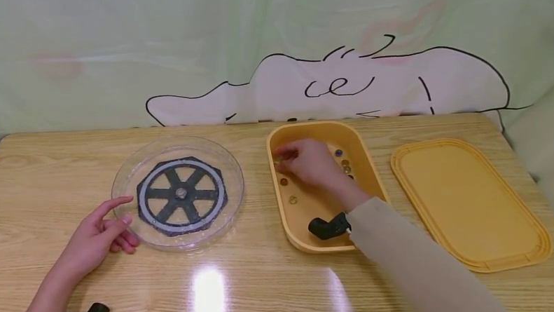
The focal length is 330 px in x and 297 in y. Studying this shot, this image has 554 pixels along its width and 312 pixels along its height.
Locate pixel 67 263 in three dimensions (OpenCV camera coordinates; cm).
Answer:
(-29.1, 16.7, 43.8)

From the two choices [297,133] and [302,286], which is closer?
[302,286]

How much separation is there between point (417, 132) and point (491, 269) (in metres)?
0.276

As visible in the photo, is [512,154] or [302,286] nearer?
[302,286]

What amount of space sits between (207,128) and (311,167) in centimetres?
26.2

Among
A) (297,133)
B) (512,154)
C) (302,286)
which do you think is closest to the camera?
(302,286)

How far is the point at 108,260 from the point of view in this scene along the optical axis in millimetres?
512

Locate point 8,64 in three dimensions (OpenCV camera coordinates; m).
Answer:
(-0.409, -0.153, 0.443)

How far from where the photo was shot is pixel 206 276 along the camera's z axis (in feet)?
1.696

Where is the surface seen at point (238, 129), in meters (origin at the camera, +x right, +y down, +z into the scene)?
(-0.081, -0.061, 0.687)

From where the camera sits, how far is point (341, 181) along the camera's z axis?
1.686ft

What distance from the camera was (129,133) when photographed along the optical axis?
26.09 inches

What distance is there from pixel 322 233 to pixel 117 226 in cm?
30.7

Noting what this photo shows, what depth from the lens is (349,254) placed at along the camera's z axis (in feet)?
1.824

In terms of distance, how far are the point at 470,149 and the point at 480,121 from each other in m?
0.096

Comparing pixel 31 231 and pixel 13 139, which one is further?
pixel 13 139

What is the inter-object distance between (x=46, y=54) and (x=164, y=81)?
0.603 ft

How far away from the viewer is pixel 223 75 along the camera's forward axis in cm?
53.6

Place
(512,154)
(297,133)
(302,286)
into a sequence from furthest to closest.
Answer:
(512,154), (297,133), (302,286)

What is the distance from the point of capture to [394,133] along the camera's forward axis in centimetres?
70.2

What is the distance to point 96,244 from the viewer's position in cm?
46.3

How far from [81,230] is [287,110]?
43.2 centimetres

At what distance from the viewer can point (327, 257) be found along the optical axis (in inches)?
21.80
